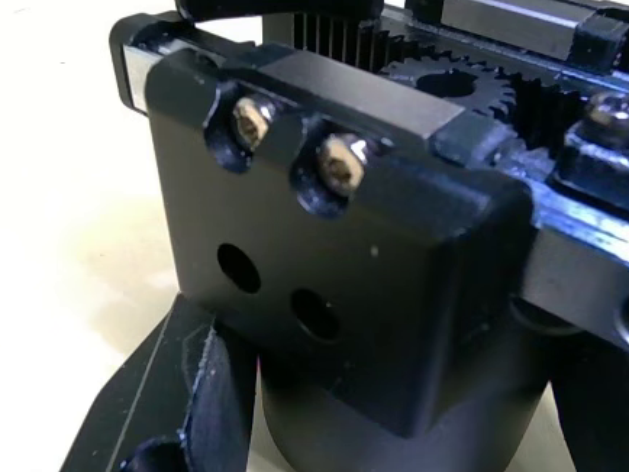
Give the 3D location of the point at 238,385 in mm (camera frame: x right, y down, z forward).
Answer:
(-10, 19, 73)

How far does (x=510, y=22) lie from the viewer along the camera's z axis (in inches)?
2.64

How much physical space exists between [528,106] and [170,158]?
1.62 inches

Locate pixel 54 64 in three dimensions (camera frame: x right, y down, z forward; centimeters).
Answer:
(-9.7, -6.4, 21.8)

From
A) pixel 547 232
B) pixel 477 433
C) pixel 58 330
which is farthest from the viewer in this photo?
pixel 58 330

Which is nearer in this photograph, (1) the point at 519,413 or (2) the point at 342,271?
(2) the point at 342,271

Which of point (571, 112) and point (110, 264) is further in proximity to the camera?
point (110, 264)

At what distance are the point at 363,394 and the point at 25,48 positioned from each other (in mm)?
227

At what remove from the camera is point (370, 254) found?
2.00 inches

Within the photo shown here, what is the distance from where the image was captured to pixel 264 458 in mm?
91

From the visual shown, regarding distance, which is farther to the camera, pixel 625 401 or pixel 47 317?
pixel 47 317

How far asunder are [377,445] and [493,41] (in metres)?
0.053

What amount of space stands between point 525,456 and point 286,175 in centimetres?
7.1

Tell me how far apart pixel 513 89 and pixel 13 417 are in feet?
0.308

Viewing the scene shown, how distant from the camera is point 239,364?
0.241 feet

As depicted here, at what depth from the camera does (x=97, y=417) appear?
0.061 meters

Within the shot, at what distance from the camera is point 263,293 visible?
62mm

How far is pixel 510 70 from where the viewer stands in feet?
0.215

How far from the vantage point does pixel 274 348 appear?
2.62 inches

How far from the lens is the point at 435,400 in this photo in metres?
0.056

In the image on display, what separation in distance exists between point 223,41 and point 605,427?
0.066m

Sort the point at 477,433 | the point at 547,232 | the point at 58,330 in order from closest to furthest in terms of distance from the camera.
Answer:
1. the point at 547,232
2. the point at 477,433
3. the point at 58,330

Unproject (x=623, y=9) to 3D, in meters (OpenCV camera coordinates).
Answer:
(0.037, -0.027, 0.066)
